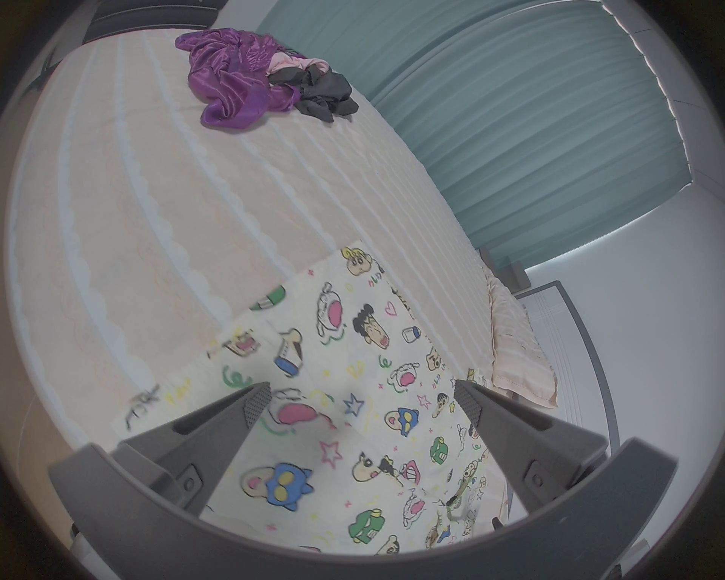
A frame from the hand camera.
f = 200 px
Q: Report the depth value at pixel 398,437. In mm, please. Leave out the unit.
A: 204
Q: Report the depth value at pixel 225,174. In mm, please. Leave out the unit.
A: 171
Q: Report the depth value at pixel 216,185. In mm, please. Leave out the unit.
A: 161
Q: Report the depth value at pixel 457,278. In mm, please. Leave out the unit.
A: 592
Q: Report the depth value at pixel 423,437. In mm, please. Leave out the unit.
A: 232
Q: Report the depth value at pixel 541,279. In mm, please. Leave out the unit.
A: 1133
